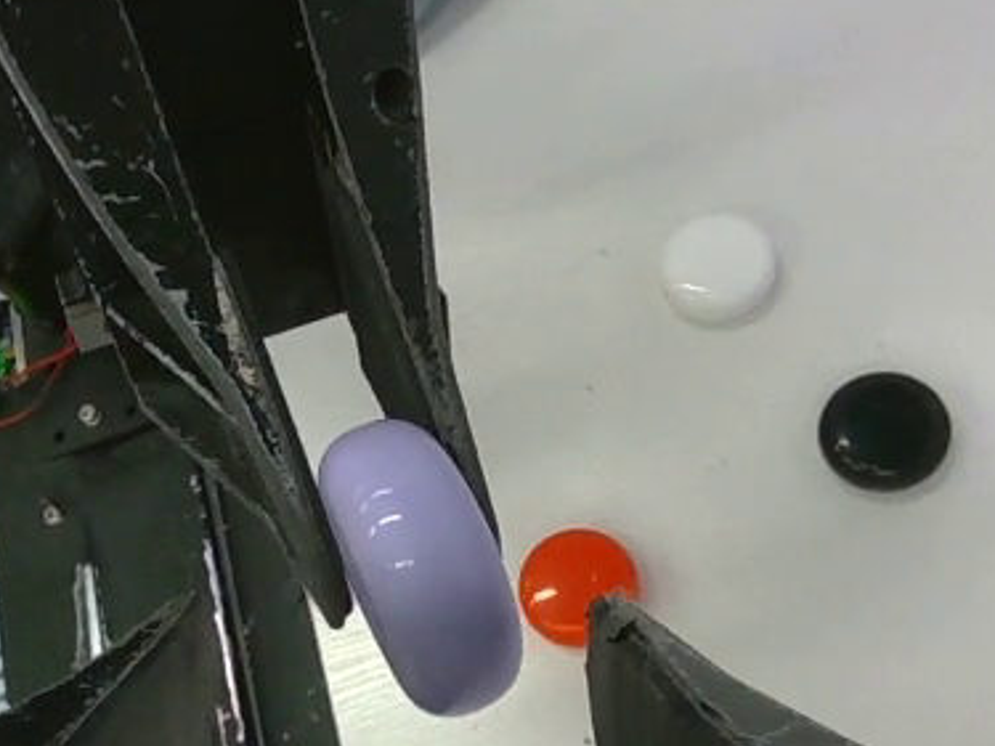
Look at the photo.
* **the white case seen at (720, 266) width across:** 4.9 cm
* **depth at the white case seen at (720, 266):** 44.7 cm
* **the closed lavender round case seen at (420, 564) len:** 4.7 cm
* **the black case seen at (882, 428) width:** 4.9 cm
